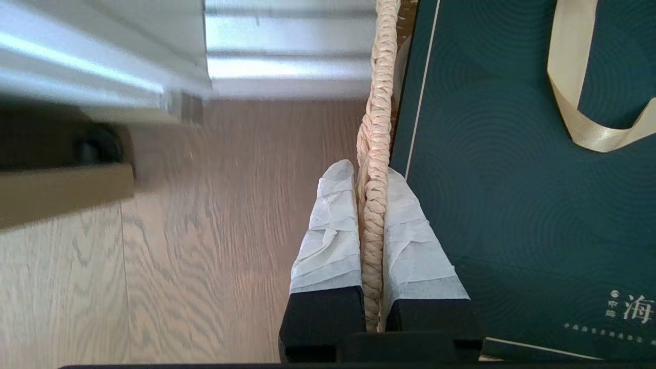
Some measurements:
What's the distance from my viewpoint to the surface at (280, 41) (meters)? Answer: 0.344 m.
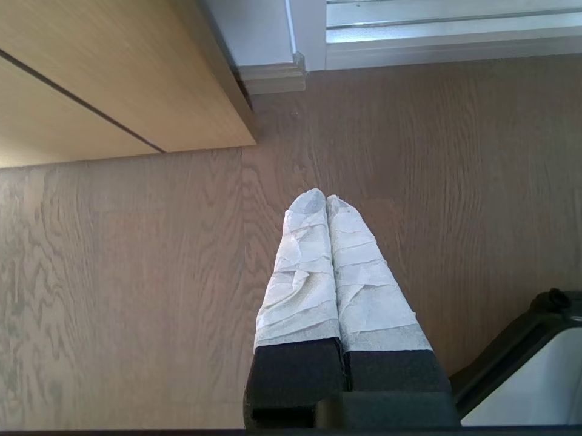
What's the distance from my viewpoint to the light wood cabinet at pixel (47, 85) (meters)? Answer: 0.384 m.
